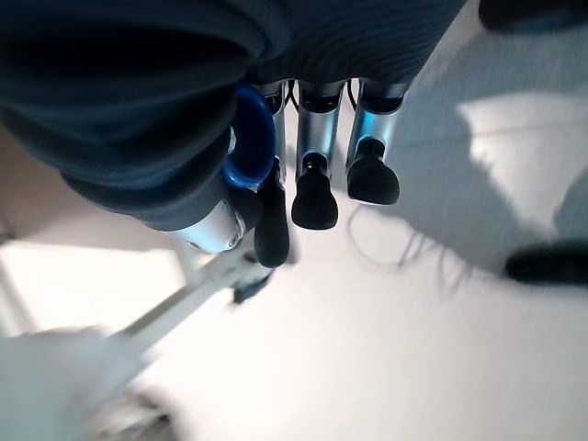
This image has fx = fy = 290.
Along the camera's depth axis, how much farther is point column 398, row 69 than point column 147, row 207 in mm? 25 mm
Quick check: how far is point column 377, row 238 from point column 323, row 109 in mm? 468 mm
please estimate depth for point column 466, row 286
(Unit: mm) 528 mm
